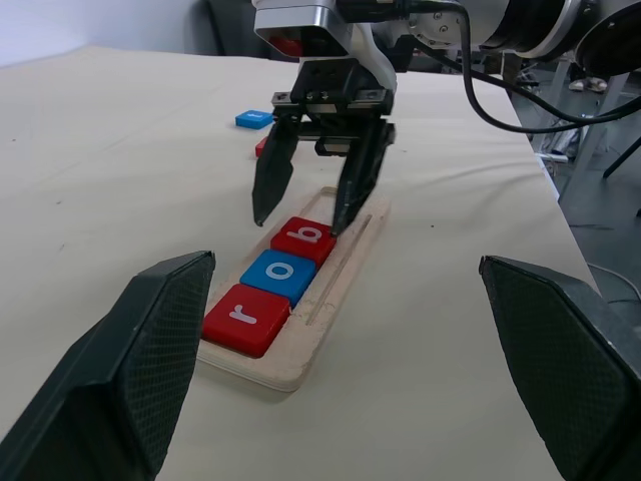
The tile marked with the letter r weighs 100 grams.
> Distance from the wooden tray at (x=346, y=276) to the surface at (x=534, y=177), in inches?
8.7 inches
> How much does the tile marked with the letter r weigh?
100 grams
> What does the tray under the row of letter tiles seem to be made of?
It seems to be made of light-coloured wood.
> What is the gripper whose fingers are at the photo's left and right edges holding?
Nothing, it's empty.
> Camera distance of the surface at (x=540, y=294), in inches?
3.0 inches
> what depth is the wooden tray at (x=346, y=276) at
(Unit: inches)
7.7 inches
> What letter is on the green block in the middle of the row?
The middle block is blue, not green, and it shows the letter o.
